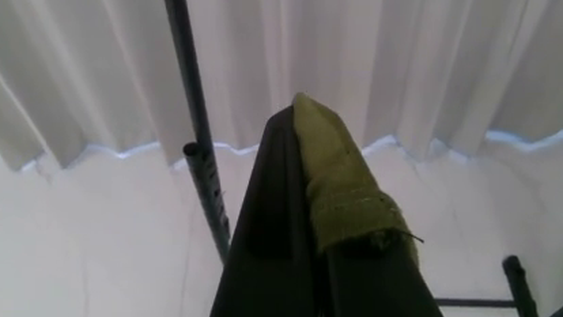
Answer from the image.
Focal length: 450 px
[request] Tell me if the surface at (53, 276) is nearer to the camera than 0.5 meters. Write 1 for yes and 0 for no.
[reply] 0
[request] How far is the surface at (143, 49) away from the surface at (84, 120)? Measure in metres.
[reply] about 0.39 meters
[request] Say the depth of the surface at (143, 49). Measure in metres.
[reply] about 1.14 meters
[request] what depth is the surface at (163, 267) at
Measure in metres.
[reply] about 1.25 meters
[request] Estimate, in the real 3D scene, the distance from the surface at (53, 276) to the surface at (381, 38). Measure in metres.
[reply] about 1.12 meters
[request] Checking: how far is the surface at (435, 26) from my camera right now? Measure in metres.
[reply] about 1.15 meters
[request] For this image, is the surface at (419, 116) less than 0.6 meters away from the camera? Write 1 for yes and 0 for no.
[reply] 0
